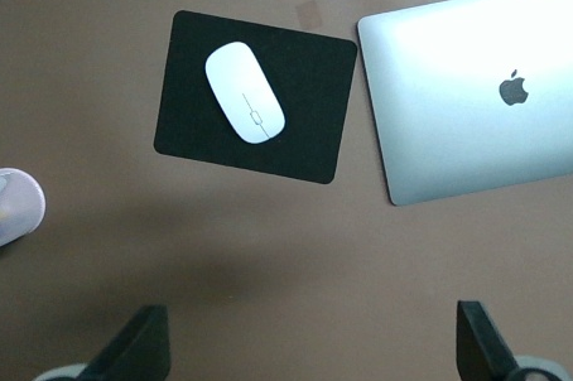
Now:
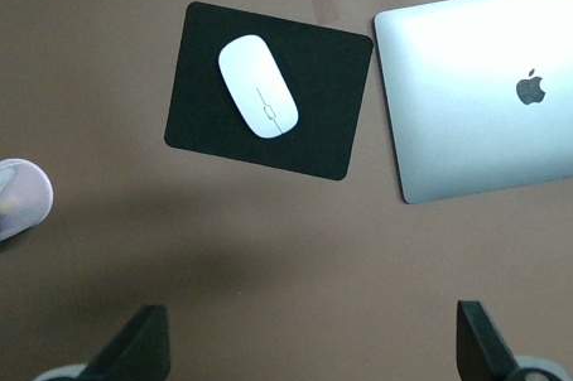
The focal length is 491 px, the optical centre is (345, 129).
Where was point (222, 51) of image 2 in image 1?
[209, 58]
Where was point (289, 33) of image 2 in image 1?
[274, 39]
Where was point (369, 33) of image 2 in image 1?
[353, 38]
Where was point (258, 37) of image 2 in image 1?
[243, 44]
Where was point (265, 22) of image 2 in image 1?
[250, 29]
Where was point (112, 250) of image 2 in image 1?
[105, 257]
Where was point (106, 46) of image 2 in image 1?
[95, 55]
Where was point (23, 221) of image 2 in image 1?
[15, 229]
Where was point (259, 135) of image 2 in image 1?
[247, 141]
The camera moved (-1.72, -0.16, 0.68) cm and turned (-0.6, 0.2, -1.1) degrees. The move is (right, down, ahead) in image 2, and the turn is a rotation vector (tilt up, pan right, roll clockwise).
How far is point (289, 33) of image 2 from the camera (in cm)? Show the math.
Match in image 1: (274, 39)
Lens distortion: small
With the camera's turn undone = (274, 39) rotated by (0.6, -0.2, 1.1) degrees = (274, 32)
Disparity in x = 274 − 289 = -15 px
Pixels from centre = 274 − 345 = -71 px
Depth = (focal length × move right − pixels from centre × move ahead) / disparity = (491 × (-1.72) − (-71) × 0.68) / (-15) = (-844.52 − (-48.28)) / (-15) = -796.24 / (-15) = 53.1 cm
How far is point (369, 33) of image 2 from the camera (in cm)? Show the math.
Match in image 1: (353, 38)
Lens distortion: small
With the camera's turn undone = (353, 38) rotated by (0.6, -0.2, 1.1) degrees = (353, 33)
Disparity in x = 353 − 369 = -16 px
Pixels from centre = 353 − 345 = 8 px
Depth = (focal length × move right − pixels from centre × move ahead) / disparity = (491 × (-1.72) − 8 × 0.68) / (-16) = (-844.52 − 5.44) / (-16) = -849.96 / (-16) = 53.1 cm
